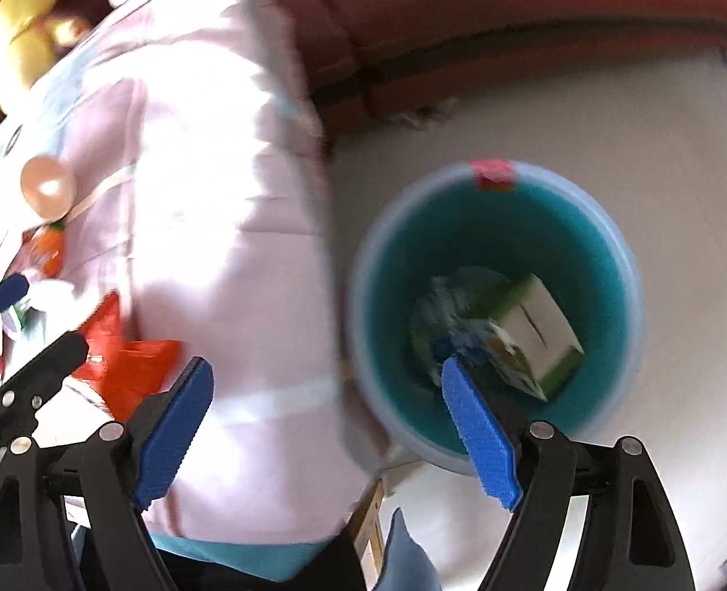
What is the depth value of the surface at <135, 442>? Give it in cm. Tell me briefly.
That's 6.6 centimetres.
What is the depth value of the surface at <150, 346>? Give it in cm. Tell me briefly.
That's 18.5 centimetres.
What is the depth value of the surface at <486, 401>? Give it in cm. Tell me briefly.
That's 9.0 centimetres.
